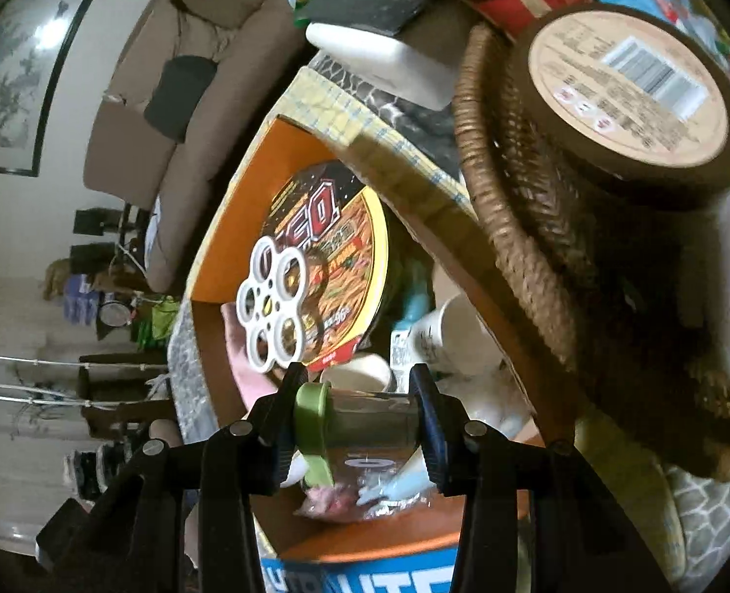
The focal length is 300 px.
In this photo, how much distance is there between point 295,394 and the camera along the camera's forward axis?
0.096 meters

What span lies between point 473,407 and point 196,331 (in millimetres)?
290

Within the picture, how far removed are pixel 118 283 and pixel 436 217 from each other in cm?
144.3

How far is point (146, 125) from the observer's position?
0.947 meters

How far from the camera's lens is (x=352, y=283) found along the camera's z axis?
18.7 cm

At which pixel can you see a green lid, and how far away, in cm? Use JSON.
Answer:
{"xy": [313, 423], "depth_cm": 8.8}

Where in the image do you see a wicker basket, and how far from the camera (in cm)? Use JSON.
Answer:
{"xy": [530, 253], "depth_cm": 10.4}

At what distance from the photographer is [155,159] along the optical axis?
111.7 cm

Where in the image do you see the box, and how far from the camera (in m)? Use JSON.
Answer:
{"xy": [226, 214], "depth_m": 0.252}

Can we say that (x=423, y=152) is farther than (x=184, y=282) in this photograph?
No

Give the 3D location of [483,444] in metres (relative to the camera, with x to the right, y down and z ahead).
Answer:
(0.032, 0.040, 0.070)

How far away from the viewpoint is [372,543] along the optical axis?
0.148 meters

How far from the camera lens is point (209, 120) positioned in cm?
76.2

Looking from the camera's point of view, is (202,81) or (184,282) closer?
(202,81)

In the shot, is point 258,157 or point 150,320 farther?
point 150,320

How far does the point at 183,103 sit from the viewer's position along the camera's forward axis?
86.0cm

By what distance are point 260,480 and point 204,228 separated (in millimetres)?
1139

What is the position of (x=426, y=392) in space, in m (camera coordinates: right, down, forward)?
(0.021, 0.032, 0.097)

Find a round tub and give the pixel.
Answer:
(628,77)

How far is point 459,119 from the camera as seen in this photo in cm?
12.9

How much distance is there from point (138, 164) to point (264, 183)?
1464 millimetres
